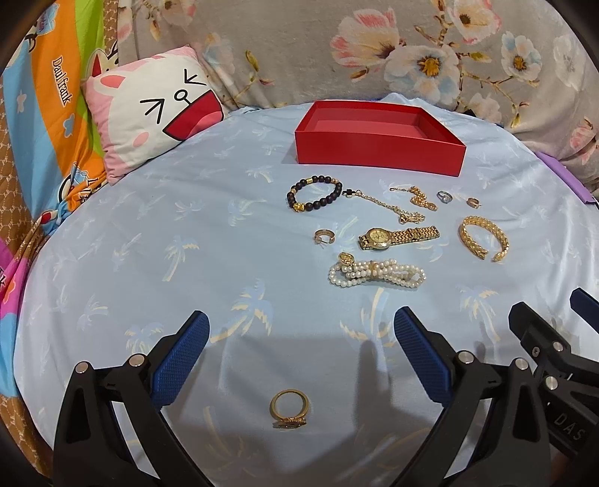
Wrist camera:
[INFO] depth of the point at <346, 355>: 0.124 m
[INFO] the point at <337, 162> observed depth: 0.299 m
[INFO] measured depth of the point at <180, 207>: 0.258 m
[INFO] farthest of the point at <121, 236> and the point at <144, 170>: the point at <144, 170>
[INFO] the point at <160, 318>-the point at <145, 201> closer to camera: the point at <160, 318>
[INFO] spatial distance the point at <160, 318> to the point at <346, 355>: 0.139 m
